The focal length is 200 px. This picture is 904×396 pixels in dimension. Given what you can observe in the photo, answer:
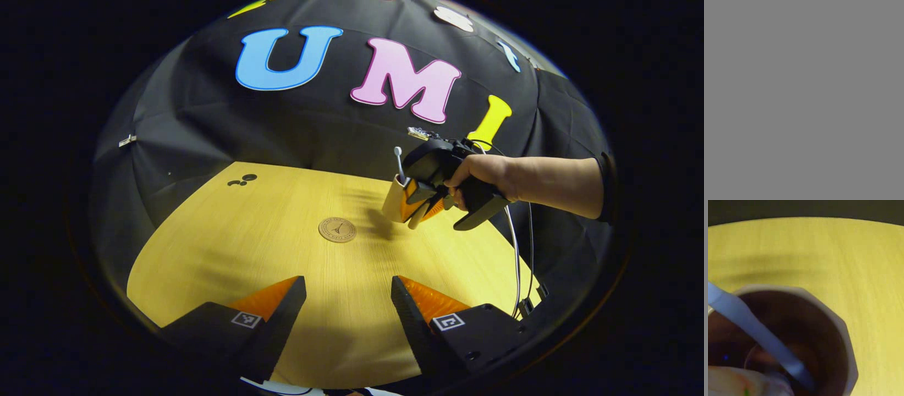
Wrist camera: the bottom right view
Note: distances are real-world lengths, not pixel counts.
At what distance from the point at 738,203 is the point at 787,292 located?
11.80 inches

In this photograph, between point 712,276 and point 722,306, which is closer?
point 722,306

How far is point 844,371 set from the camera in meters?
0.073

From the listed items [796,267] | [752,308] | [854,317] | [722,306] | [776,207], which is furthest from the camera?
[776,207]

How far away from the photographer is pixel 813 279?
10.06 inches

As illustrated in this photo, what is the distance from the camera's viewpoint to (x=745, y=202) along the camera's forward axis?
0.293 m

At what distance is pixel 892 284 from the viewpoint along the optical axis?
26.1 cm

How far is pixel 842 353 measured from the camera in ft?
0.254

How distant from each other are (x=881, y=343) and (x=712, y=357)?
18.4cm

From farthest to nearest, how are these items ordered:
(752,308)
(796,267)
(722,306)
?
(796,267) → (752,308) → (722,306)

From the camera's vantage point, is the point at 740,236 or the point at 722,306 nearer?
the point at 722,306

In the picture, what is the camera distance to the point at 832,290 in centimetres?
24.7

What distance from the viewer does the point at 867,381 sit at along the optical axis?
18.3 cm

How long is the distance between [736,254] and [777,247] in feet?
0.205

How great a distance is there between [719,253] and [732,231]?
6.3cm

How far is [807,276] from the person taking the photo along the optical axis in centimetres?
25.7

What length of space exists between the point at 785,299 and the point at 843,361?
0.132 ft

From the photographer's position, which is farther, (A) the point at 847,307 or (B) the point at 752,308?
(A) the point at 847,307

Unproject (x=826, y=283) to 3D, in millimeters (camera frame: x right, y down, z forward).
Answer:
(27, -21, 252)

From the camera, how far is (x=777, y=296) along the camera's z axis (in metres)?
0.087

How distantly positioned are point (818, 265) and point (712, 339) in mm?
205

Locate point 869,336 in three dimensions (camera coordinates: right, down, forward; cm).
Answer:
(7.4, 4.8, 21.3)

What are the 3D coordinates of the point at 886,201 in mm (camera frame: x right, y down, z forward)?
(150, -212, 303)
